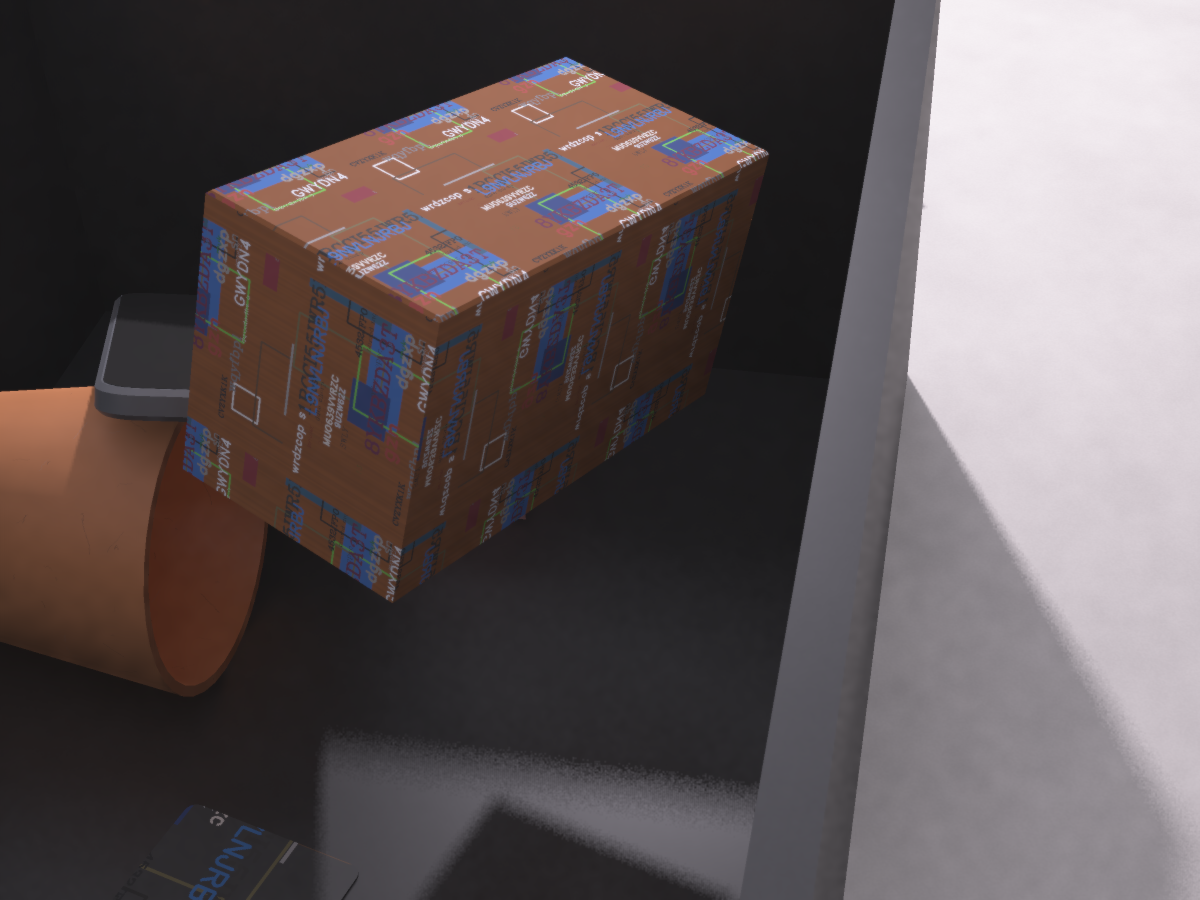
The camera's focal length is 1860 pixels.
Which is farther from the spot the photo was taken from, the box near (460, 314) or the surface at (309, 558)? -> the surface at (309, 558)
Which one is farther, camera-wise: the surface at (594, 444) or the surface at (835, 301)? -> the surface at (835, 301)
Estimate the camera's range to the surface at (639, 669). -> 53.2 cm
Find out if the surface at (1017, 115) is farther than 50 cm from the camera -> yep
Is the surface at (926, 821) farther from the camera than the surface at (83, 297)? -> nope
